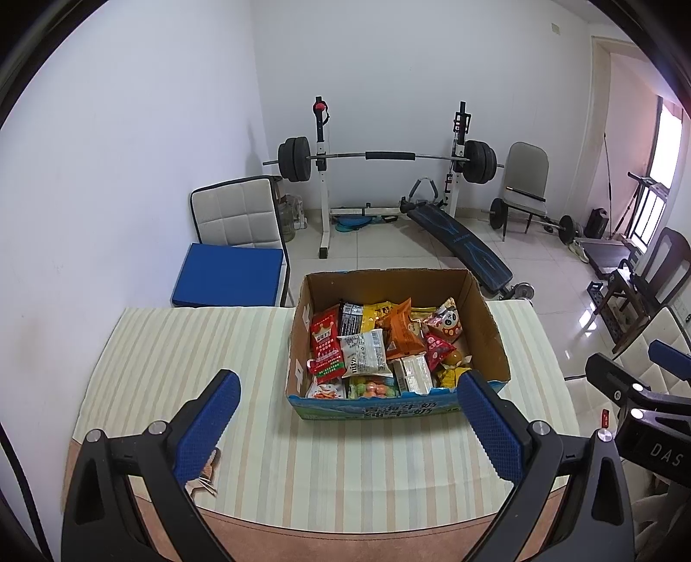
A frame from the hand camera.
Operator: i need the depth for the table at (173, 346)
(in centimetres)
Robot: 52.9
Operator: Locate any snacks and estimate the distance from the camera (centimetres).
Robot: (367, 350), 43.4 cm
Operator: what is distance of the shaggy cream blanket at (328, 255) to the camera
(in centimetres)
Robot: No shaggy cream blanket visible.
Operator: For this image, is the surface at (415, 149) less than 300 cm away from the camera? (yes/no)
Robot: Yes.
Operator: what depth is the box at (397, 404) at
(in centimetres)
Robot: 35.1
